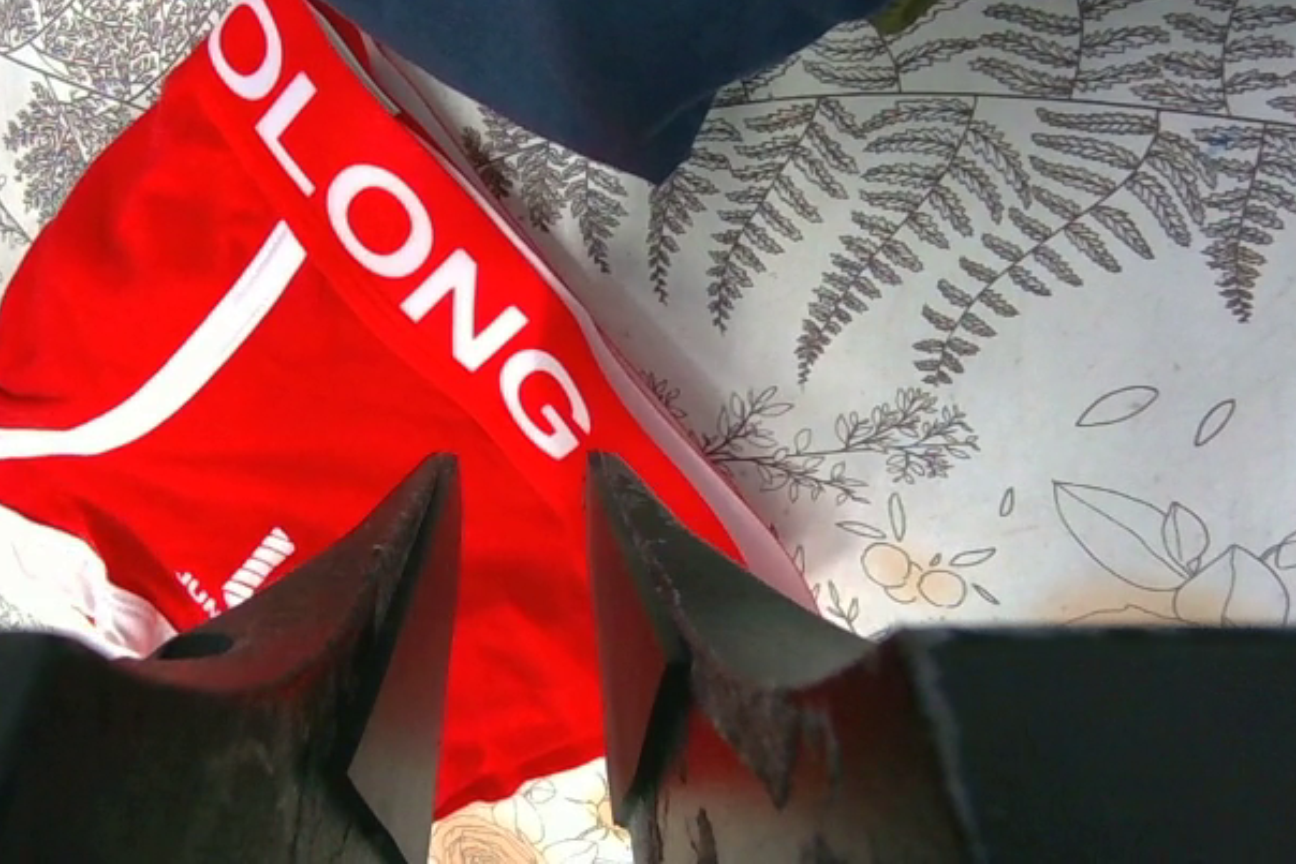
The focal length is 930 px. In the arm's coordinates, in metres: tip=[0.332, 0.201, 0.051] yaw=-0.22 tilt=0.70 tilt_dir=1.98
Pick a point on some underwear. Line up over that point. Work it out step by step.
Underwear: pixel (286, 322)
Spot straight below the gripper: (596, 408)
Error right in the picture ≈ -0.077 m
Error up in the picture ≈ 0.006 m
Picture right, in the arm's axes = (cos(yaw), sin(yaw)) = (cos(-0.22), sin(-0.22)) = (0.976, -0.218)
Picture up, in the arm's axes = (-sin(yaw), cos(yaw)) = (0.218, 0.976)
Move = error right × picture right + error up × picture up = -0.077 × (0.976, -0.218) + 0.006 × (0.218, 0.976) = (-0.074, 0.023) m
Target = tip + move = (0.332, 0.201) + (-0.074, 0.023) = (0.258, 0.224) m
Length of the move = √((-0.074)² + 0.023²) = 0.077 m
Lined up before the move (within 0.02 m)? 0.077 ≥ 0.02, so no
